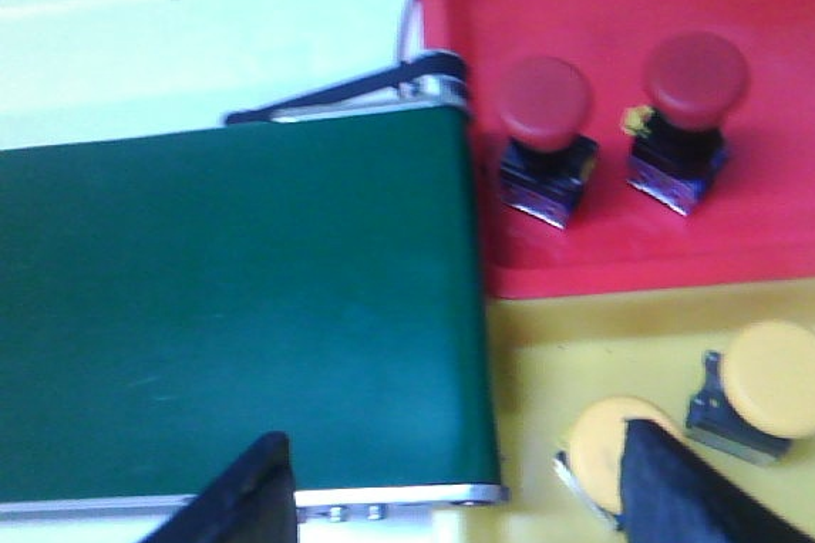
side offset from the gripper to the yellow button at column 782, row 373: 105 millimetres right
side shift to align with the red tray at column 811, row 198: 164 millimetres right
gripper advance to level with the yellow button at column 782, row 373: 110 millimetres
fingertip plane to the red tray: 228 millimetres
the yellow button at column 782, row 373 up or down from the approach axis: down
